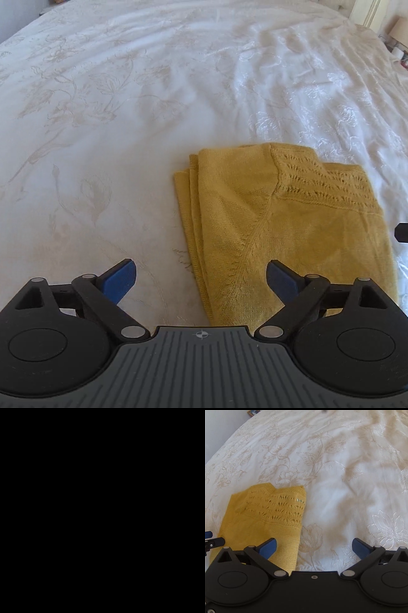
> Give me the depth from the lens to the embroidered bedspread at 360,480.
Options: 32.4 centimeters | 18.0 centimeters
18.0 centimeters
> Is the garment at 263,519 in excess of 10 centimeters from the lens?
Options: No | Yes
Yes
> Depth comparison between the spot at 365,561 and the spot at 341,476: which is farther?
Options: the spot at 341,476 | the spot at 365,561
the spot at 341,476
